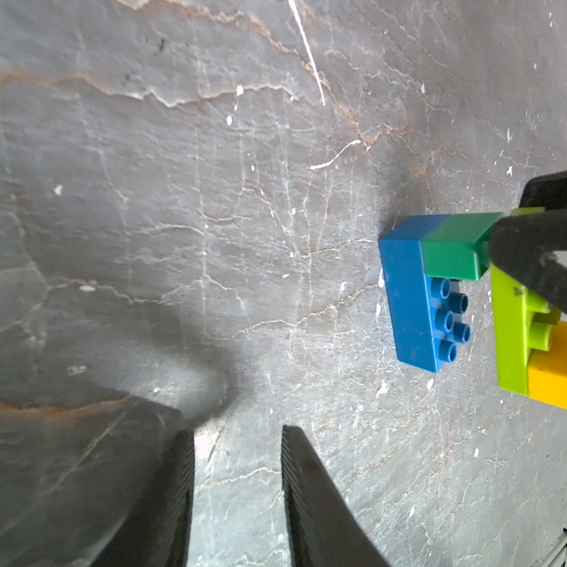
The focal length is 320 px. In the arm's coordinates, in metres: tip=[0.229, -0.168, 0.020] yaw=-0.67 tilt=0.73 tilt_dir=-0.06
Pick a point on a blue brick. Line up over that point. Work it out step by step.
Blue brick: pixel (423, 343)
Where the gripper would land: (218, 434)
Gap right in the picture ≈ 0.102 m
Gap up in the picture ≈ 0.015 m
Picture right, in the arm's axes = (cos(yaw), sin(yaw)) = (cos(-0.67), sin(-0.67)) = (0.784, -0.621)
Picture up, in the arm's axes = (-sin(yaw), cos(yaw)) = (0.621, 0.784)
Move = gap right × picture right + gap up × picture up = 0.102 × (0.784, -0.621) + 0.015 × (0.621, 0.784) = (0.089, -0.052) m
Target = tip + move = (0.229, -0.168) + (0.089, -0.052) = (0.318, -0.220) m
Distance to move = √(0.089² + (-0.052)²) = 0.103 m
Lined up to begin with (within 0.02 m)? 0.103 ≥ 0.02, so no
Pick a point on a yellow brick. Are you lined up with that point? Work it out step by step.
Yellow brick: pixel (565, 371)
Where the gripper would land: (218, 434)
Gap right in the picture ≈ 0.110 m
Gap up in the picture ≈ 0.014 m
Picture right, in the arm's axes = (cos(yaw), sin(yaw)) = (cos(-0.67), sin(-0.67)) = (0.784, -0.621)
Picture up, in the arm's axes = (-sin(yaw), cos(yaw)) = (0.621, 0.784)
Move = gap right × picture right + gap up × picture up = 0.110 × (0.784, -0.621) + 0.014 × (0.621, 0.784) = (0.095, -0.057) m
Target = tip + move = (0.229, -0.168) + (0.095, -0.057) = (0.324, -0.225) m
Distance to move = √(0.095² + (-0.057)²) = 0.111 m
Lined up (within 0.02 m)? 0.111 ≥ 0.02, so no
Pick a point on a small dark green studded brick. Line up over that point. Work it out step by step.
Small dark green studded brick: pixel (454, 246)
Where the gripper would land: (218, 434)
Gap right in the picture ≈ 0.085 m
Gap up in the picture ≈ 0.057 m
Picture right, in the arm's axes = (cos(yaw), sin(yaw)) = (cos(-0.67), sin(-0.67)) = (0.784, -0.621)
Picture up, in the arm's axes = (-sin(yaw), cos(yaw)) = (0.621, 0.784)
Move = gap right × picture right + gap up × picture up = 0.085 × (0.784, -0.621) + 0.057 × (0.621, 0.784) = (0.102, -0.008) m
Target = tip + move = (0.229, -0.168) + (0.102, -0.008) = (0.331, -0.176) m
Distance to move = √(0.102² + (-0.008)²) = 0.102 m
Lined up to begin with (within 0.02 m)? 0.102 ≥ 0.02, so no
